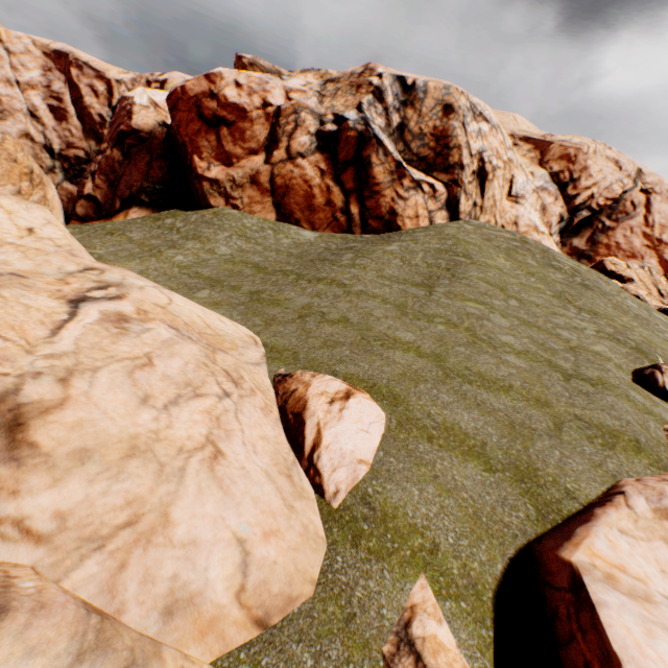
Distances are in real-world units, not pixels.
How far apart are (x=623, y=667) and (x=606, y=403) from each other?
26.8 feet

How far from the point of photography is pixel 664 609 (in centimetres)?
436

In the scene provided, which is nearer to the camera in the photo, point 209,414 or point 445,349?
point 209,414

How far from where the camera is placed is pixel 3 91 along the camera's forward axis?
41281 mm

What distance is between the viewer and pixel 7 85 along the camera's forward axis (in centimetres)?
4134

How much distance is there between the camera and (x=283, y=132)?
1068 inches

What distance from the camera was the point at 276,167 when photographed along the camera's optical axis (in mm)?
26859

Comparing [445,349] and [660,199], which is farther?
[660,199]

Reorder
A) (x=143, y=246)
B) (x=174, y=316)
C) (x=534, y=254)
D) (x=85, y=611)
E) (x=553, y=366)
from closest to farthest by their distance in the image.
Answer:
(x=85, y=611)
(x=174, y=316)
(x=553, y=366)
(x=143, y=246)
(x=534, y=254)

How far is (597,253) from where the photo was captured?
45.1m

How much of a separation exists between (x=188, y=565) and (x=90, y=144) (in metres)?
53.8

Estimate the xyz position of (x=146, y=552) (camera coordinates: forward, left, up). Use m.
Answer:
(4.35, 2.44, -2.85)

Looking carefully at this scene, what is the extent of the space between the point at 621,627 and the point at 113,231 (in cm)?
2922

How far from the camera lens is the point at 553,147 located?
4209 centimetres

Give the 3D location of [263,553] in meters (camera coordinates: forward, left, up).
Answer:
(4.70, 0.99, -3.09)

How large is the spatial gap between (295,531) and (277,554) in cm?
46

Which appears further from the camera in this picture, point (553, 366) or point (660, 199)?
point (660, 199)

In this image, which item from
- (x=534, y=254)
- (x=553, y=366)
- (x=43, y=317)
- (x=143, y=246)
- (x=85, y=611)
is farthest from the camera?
(x=534, y=254)

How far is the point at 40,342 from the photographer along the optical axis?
606cm

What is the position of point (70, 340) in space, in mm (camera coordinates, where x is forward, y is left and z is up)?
(6363, 5021, -129)

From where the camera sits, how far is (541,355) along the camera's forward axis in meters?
12.2

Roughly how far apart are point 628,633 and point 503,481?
3.03 m

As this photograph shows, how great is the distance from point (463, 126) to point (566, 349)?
24.4 m
